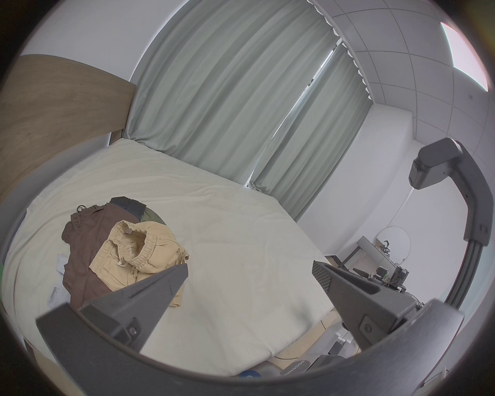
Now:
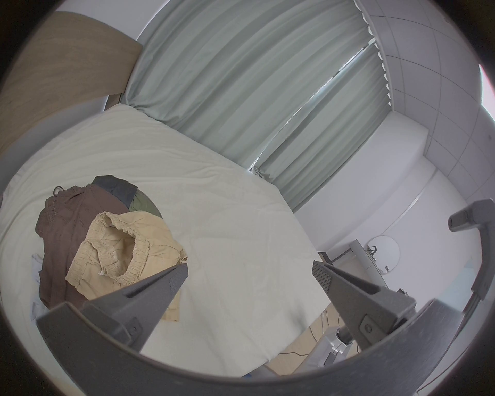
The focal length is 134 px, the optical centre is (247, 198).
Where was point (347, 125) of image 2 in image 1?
[331, 127]
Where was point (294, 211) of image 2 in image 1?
[296, 219]
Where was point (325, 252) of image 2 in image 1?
[335, 255]
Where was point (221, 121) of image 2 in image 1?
[213, 144]
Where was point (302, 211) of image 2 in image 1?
[304, 217]
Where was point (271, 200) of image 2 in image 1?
[268, 209]
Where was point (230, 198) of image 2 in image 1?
[227, 211]
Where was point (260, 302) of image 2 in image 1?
[259, 297]
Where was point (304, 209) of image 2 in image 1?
[306, 215]
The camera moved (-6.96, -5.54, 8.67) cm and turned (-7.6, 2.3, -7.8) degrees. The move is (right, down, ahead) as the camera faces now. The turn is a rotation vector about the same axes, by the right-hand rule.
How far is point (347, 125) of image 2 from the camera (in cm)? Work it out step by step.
Match in image 1: (331, 127)
Lens distortion: too large to triangulate
Depth: about 141.0 cm
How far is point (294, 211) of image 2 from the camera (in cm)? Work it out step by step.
Match in image 1: (296, 219)
Lens distortion: small
Without the rotation = (296, 219) rotated by (7.6, -2.3, 7.8) degrees = (287, 207)
Parallax in x = 287 - 294 = -7 px, too small to triangulate
Depth: about 238.8 cm
